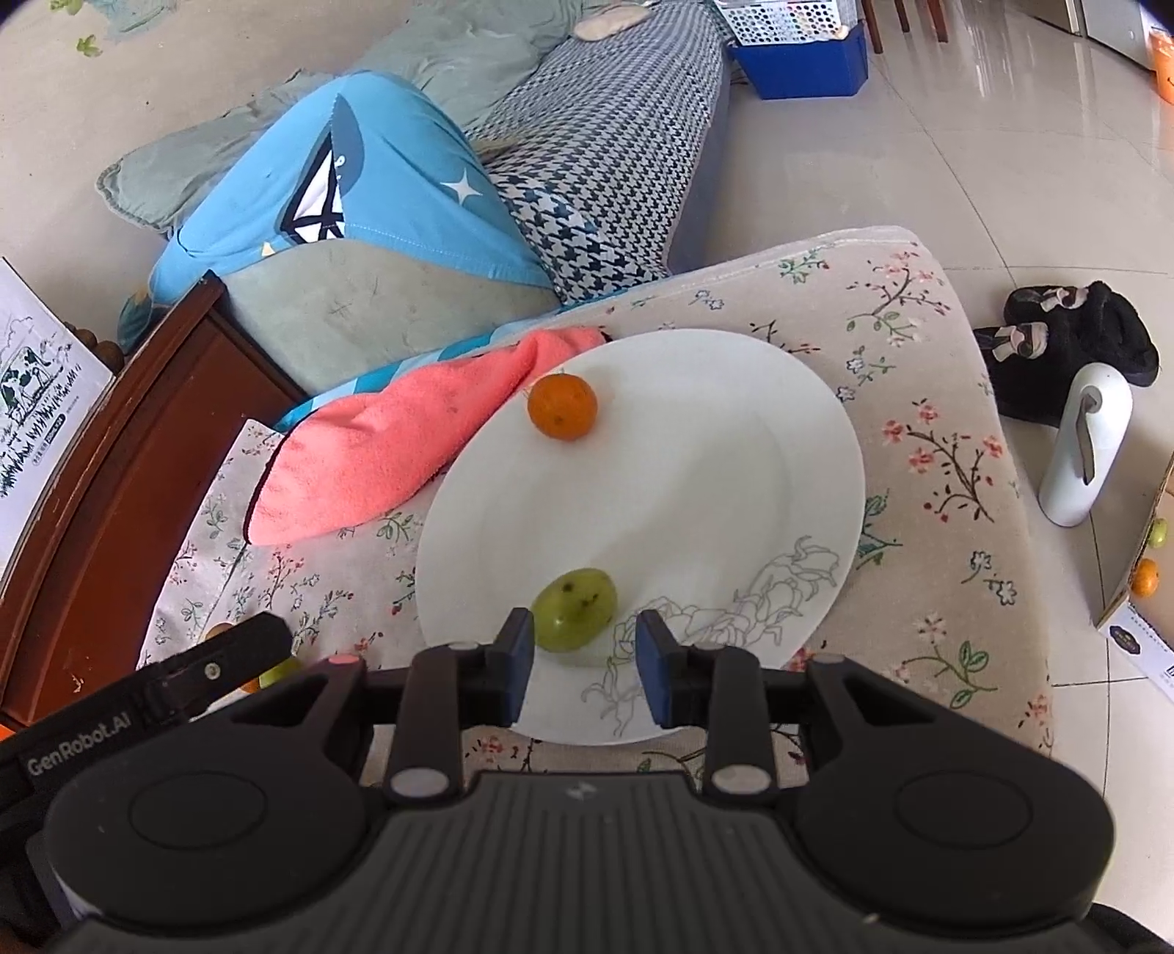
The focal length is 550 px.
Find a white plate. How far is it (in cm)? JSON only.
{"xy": [715, 485], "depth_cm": 22.1}
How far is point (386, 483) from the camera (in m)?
0.320
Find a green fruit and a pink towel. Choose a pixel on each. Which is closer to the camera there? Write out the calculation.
Green fruit: at (572, 610), depth: about 19.9 cm
Pink towel: at (360, 455), depth: about 33.2 cm
Comparison: 19.9 < 33.2
Closer: green fruit
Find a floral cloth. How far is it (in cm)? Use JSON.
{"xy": [935, 607], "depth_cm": 15.5}
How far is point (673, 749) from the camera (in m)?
0.170
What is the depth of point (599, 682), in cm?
18.7
